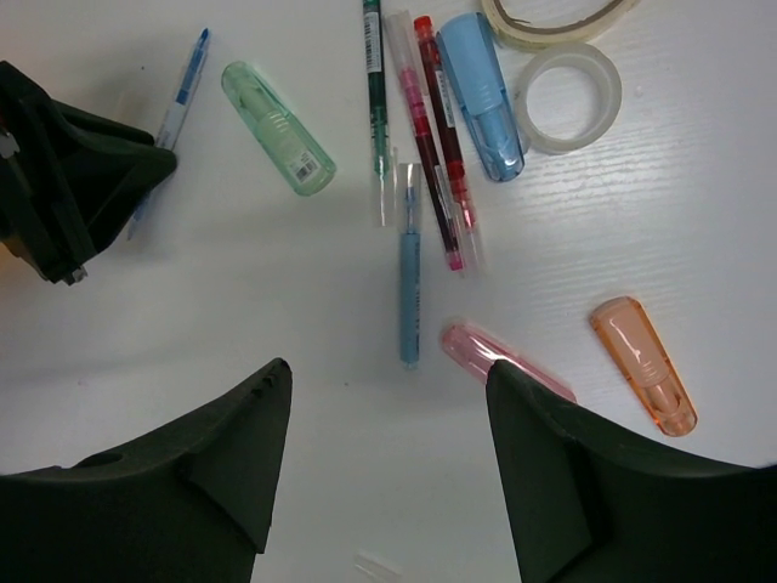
If the gripper had to move its fingertip point to the grey-white tape roll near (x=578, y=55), what x, y, z displacement in cm along the camera axes (x right, y down, z forward) would that be?
(9.2, -14.1, 8.3)
